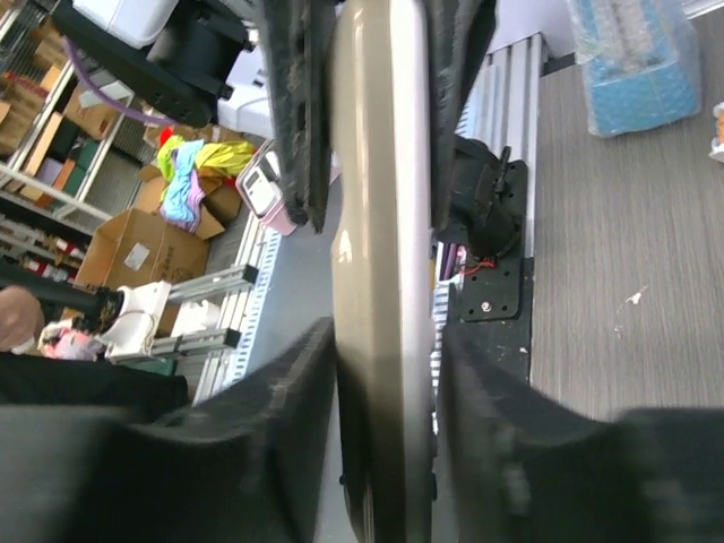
Question: i need the depth for the point at [227, 205]
Answer in metres. Just the number.
Answer: 2.81

Question: Can you measure the point at [291, 94] to the point at [138, 151]? Answer in metres. Just the number.
Answer: 3.93

Question: Give an estimate of the distance between the point at [74, 91] and the point at [102, 276]. Answer in metres. Just the number.
Answer: 1.63

